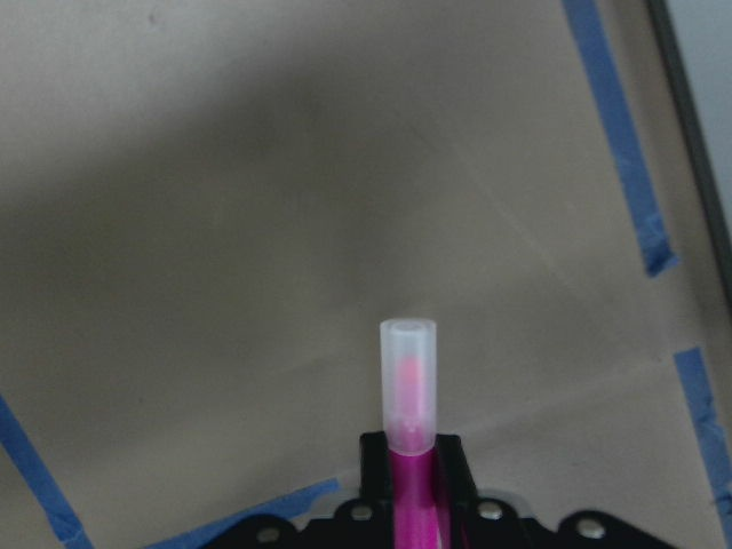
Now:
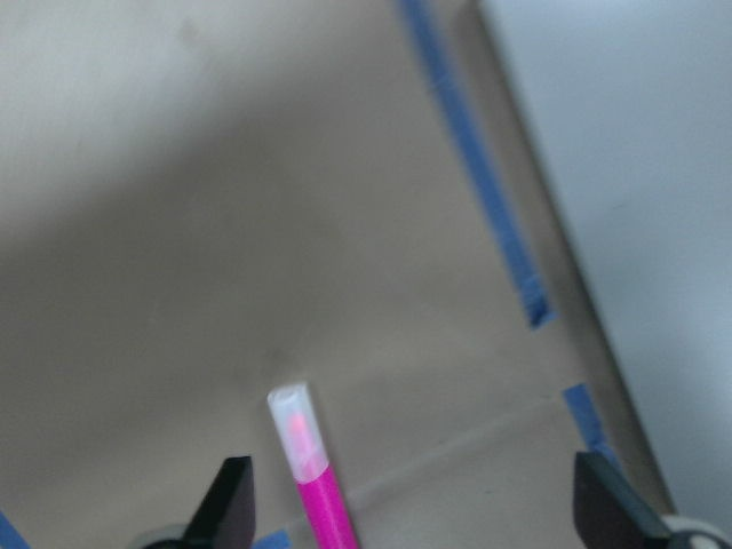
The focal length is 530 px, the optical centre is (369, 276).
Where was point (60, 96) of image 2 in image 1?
out of view
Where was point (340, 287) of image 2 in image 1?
[435, 205]
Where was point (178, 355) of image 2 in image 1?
[244, 267]
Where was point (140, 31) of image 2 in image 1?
out of view
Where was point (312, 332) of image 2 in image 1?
[397, 255]
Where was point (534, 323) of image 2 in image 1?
[652, 269]
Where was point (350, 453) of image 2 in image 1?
hidden
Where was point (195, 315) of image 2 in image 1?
[267, 221]
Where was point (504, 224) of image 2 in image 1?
[632, 149]
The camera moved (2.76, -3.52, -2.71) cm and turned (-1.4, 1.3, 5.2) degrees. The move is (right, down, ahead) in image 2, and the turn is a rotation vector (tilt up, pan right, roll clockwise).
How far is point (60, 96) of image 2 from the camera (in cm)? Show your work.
Match in image 1: out of view, so can't triangulate
Estimated depth ≈ 18.9 cm
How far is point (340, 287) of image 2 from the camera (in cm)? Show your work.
Match in image 1: (435, 205)
Lens distortion: small
Without the rotation = (435, 205) rotated by (1.4, -1.3, -5.2) degrees = (416, 187)
Parallax in y = 187 - 287 = -100 px
Pixels from centre = 187 - 276 = -89 px
Depth = (focal length × move down - pixels from centre × move ahead) / parallax = (530 × (-3.52) - (-89) × (-2.71)) / (-100) = (-1865.6 - 241.19) / (-100) = -2106.79 / (-100) = 21.1 cm
